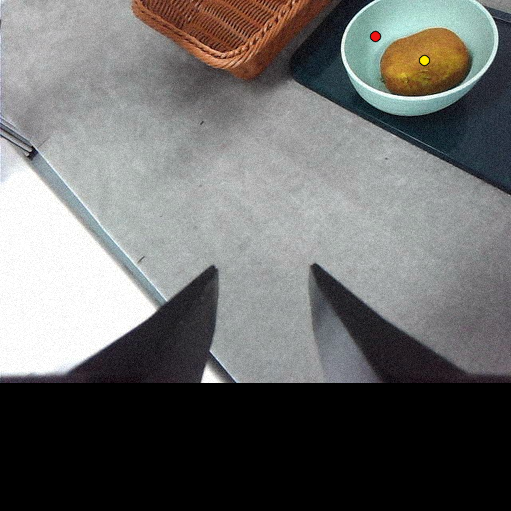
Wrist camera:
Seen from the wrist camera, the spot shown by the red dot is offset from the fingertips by 10.7cm to the right.
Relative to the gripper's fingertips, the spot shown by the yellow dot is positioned 13.4cm to the right, 6.4cm up and 21.2cm forward.
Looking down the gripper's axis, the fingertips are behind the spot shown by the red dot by 26.8cm.
